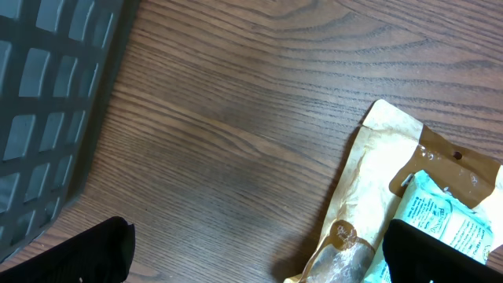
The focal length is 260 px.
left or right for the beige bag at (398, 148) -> right
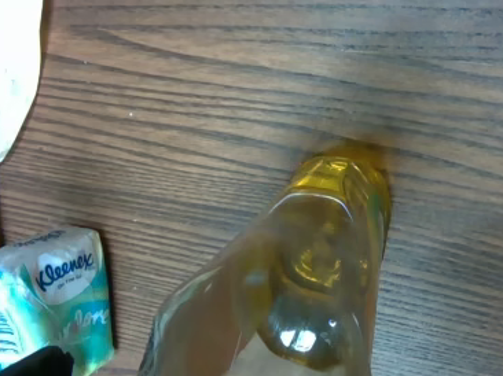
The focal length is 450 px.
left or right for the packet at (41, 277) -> left
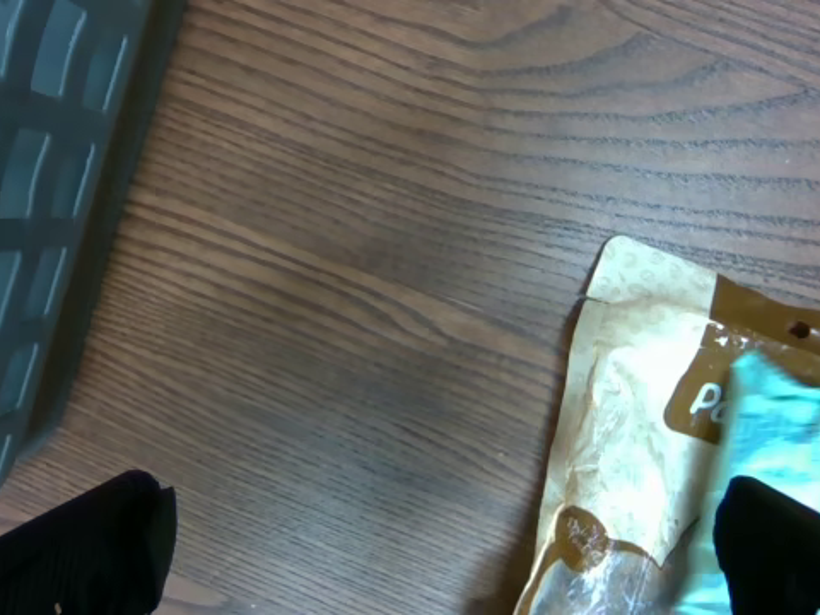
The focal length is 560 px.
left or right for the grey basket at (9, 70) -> left
